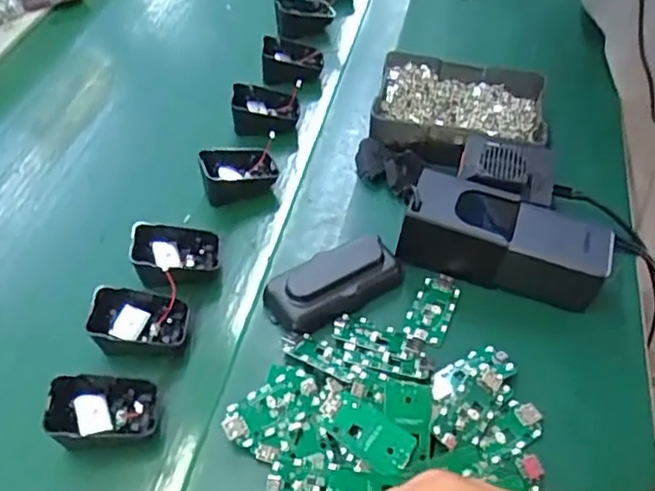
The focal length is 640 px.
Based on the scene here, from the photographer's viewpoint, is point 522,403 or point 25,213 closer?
point 522,403

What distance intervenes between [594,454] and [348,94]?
415 mm

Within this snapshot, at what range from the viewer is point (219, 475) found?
40.9cm

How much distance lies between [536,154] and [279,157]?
0.25 m

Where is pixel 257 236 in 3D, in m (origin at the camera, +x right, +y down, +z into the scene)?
(-0.061, -0.008, 0.555)

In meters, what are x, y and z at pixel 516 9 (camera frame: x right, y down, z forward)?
(0.264, -0.329, 0.884)

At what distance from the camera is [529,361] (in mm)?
463

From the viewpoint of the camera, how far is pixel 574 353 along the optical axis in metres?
0.48

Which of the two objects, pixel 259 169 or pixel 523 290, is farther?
pixel 259 169

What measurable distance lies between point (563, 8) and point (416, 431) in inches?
28.12

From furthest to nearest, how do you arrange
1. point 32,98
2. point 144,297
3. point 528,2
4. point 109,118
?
point 528,2, point 32,98, point 109,118, point 144,297

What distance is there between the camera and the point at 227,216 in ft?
1.90

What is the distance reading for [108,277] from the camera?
520mm

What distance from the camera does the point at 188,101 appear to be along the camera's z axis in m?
0.73

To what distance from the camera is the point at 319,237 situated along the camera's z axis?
1.769 feet

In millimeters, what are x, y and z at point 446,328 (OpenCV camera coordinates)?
(91, 63, 483)

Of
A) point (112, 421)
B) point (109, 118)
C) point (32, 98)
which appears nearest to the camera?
point (112, 421)

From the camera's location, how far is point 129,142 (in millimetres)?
681

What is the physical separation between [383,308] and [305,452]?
13.0 cm

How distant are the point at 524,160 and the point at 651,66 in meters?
0.23

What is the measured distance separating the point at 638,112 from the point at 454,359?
0.45 m

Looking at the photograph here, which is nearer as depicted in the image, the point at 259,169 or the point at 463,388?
the point at 463,388

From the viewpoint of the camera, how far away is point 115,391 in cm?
43.6
